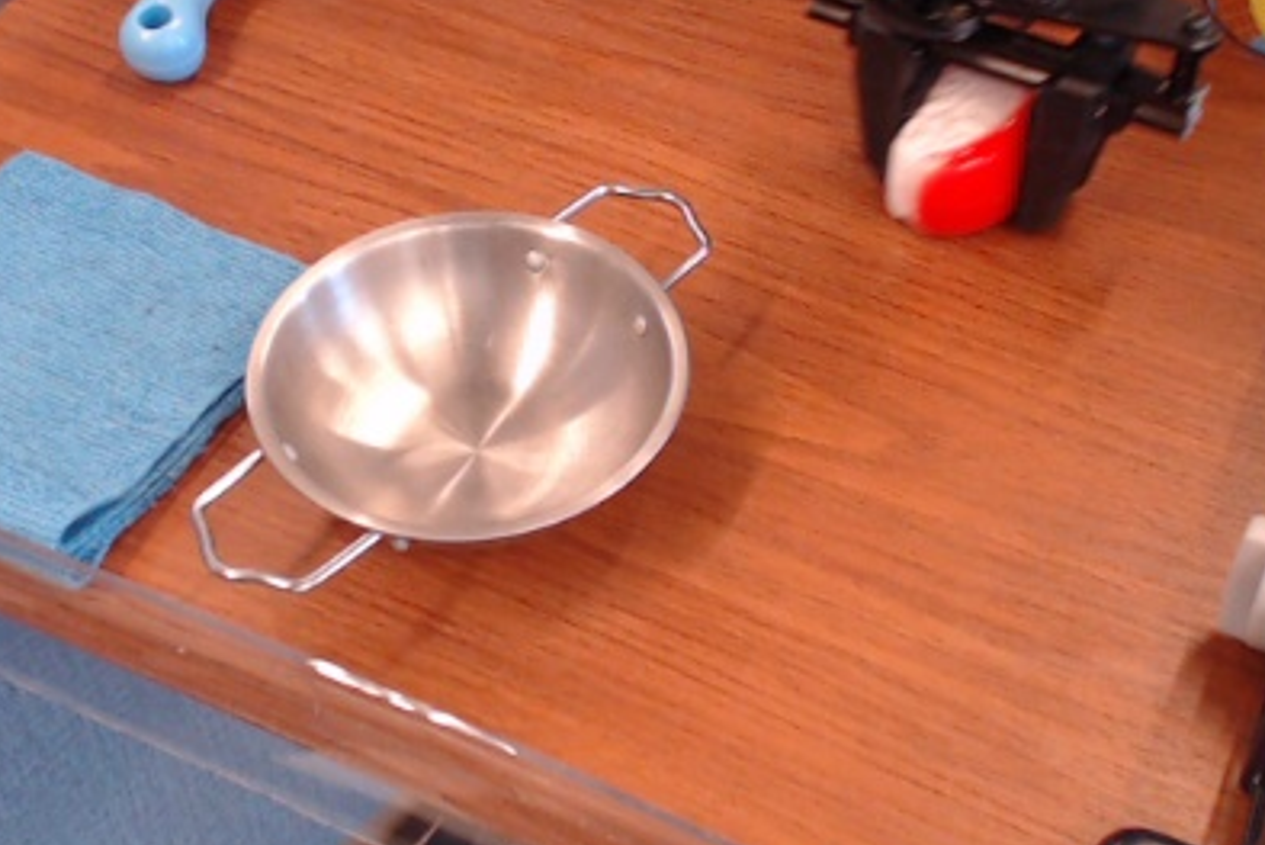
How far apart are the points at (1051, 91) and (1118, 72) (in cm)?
1.8
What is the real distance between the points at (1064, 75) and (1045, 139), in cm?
1.8
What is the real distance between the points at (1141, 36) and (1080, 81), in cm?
1.8
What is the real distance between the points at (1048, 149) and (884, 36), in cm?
4.8
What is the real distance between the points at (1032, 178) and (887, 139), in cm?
3.9
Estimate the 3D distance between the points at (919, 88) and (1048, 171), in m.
0.042
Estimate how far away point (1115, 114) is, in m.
0.469
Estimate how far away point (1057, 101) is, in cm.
46.4
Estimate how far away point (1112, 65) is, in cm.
46.1
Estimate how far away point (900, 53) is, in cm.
48.0
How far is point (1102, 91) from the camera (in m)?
0.459
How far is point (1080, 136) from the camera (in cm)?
46.6
